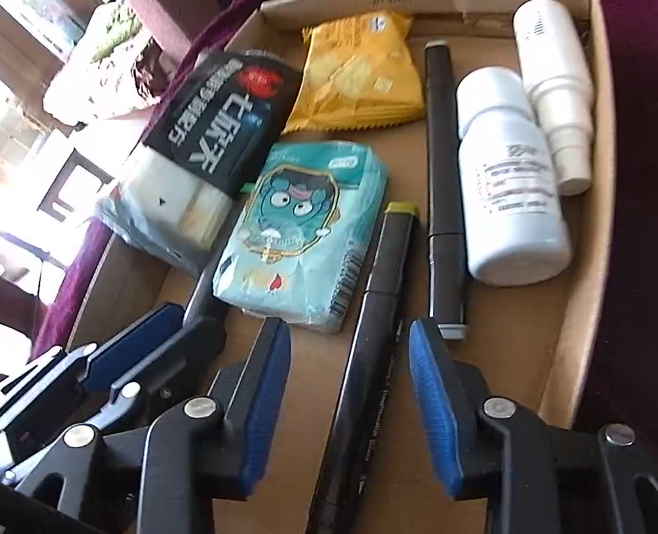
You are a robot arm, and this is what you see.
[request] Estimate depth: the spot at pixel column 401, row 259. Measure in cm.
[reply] About 14.2 centimeters
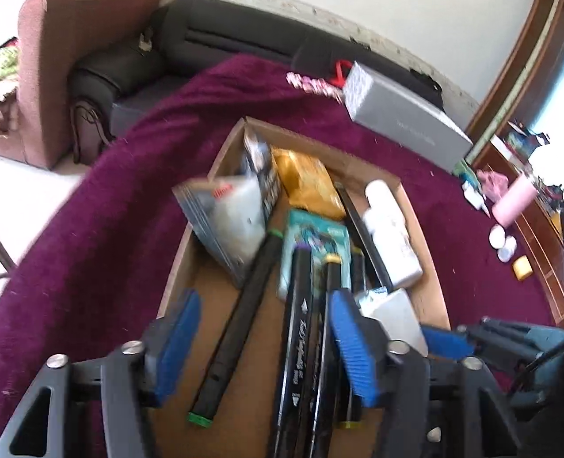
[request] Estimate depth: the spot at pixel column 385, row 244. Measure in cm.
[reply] About 22.8 centimeters
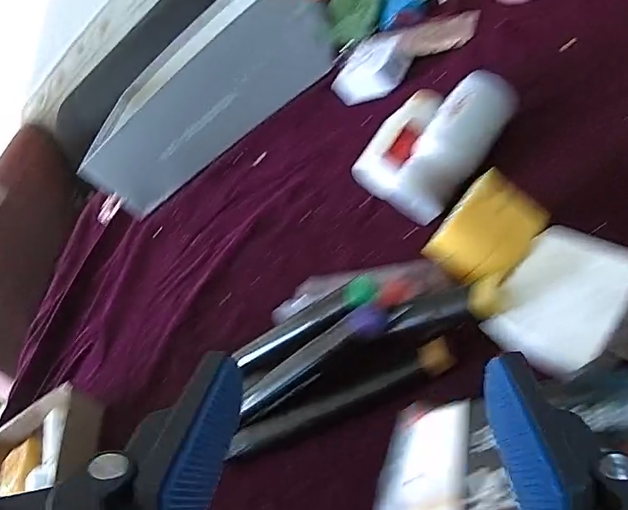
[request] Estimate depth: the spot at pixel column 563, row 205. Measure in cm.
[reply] About 21.3 centimeters
